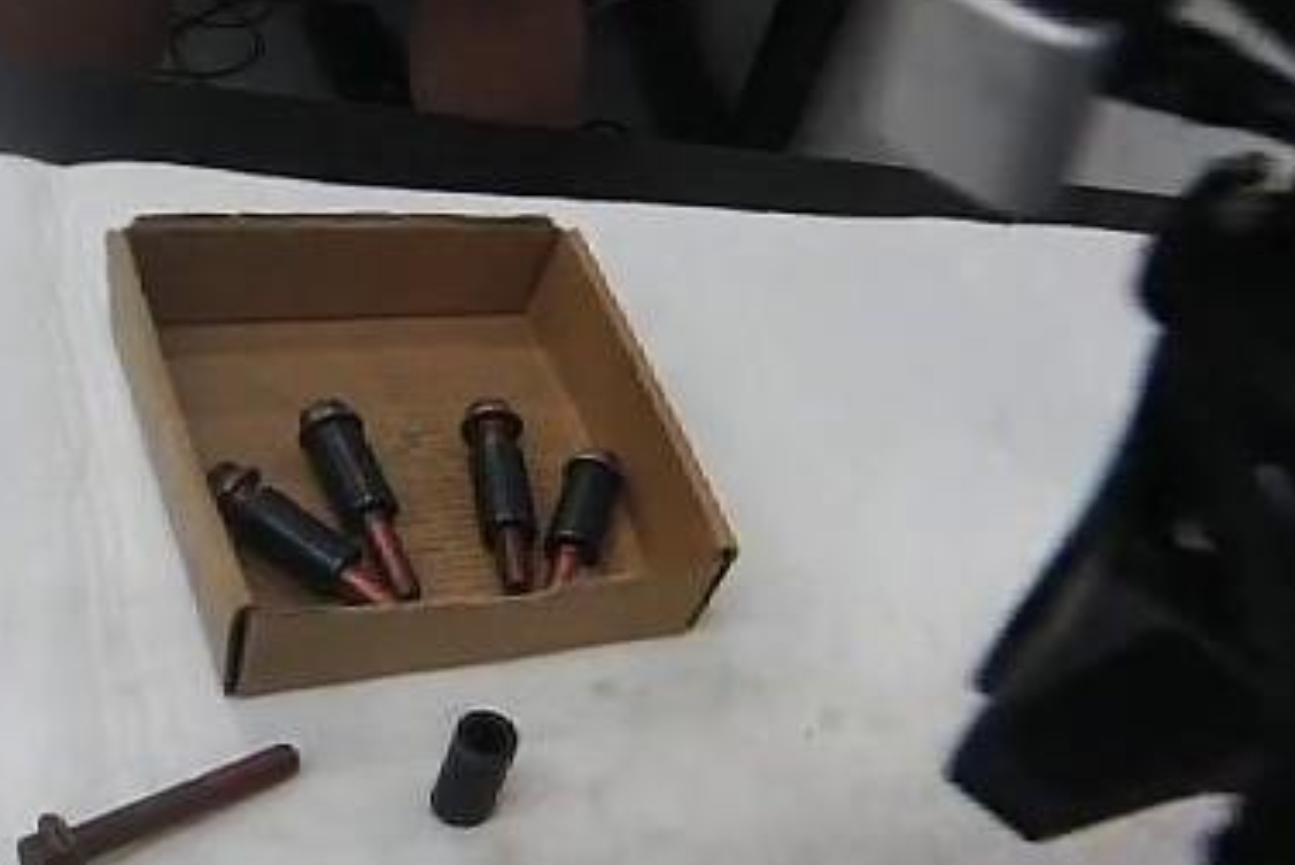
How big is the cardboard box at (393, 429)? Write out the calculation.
Physical size ≈ 15.8 cm
Edges: (155, 463), (660, 392)
Size in the image = √((660 − 155)² + (463 − 392)²) = 510 px
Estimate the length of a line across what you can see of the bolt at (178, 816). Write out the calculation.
Physical size ≈ 6.7 cm
Edges: (23, 864), (274, 788)
Size in the image = √((274 − 23)² + (864 − 788)²) = 262 px
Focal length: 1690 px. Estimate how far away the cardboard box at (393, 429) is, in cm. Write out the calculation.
Depth = focal length × physical size / size in the image = 1690 × 15.8 / 510 = 52.4 cm
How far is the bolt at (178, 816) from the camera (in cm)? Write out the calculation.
Depth = focal length × physical size / size in the image = 1690 × 6.7 / 262 = 43.2 cm
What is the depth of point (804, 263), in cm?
70.1
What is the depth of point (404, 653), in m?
0.491
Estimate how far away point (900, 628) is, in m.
0.588
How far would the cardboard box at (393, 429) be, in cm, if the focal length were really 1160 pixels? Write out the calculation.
Depth = focal length × physical size / size in the image = 1160 × 15.8 / 510 = 35.9 cm
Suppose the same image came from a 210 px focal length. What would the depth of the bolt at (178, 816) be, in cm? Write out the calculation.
Depth = focal length × physical size / size in the image = 210 × 6.7 / 262 = 5.4 cm
